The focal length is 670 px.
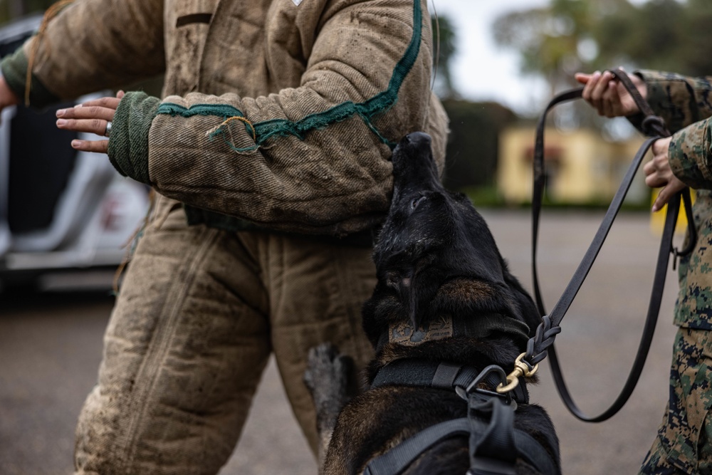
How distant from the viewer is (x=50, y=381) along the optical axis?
4.94 metres

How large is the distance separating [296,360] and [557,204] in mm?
32992

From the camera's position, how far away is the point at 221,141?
1.71 meters

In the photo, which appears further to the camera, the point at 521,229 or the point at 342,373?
the point at 521,229

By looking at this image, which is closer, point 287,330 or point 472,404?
point 472,404

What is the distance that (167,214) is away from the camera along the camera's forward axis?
229cm

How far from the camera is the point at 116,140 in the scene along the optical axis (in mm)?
1723

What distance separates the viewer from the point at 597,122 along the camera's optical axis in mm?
48562

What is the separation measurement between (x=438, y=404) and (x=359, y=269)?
0.65 metres

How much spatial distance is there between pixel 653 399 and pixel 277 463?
2.78m

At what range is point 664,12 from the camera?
1581 inches

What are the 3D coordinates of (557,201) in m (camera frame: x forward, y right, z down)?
(35.28, 10.61, -1.91)

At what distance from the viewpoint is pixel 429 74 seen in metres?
2.01

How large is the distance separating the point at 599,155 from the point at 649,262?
3086 centimetres

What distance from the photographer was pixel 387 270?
6.48 ft

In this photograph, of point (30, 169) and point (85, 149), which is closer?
point (85, 149)

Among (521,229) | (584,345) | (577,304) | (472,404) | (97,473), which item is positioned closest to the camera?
(472,404)

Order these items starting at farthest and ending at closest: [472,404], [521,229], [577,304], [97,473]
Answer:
[521,229]
[577,304]
[97,473]
[472,404]

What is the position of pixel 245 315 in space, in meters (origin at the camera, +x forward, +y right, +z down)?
(2.25, -0.37, 0.26)

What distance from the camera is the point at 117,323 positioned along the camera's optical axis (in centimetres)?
219

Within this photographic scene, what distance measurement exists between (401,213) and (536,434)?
0.71m

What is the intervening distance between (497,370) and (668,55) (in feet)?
141

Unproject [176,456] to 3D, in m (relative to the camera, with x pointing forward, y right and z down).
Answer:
(2.15, -0.58, 0.70)
